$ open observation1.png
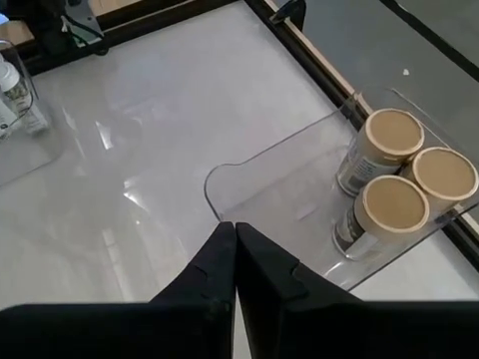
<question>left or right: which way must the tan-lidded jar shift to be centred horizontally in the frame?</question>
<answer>left</answer>
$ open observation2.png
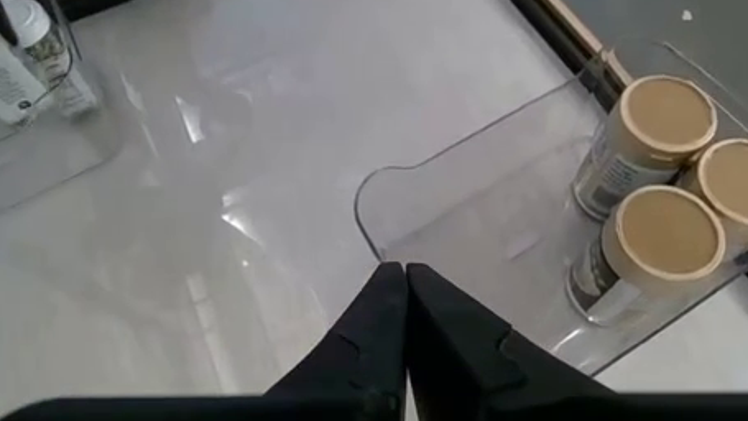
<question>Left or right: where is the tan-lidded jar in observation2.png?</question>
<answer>right</answer>
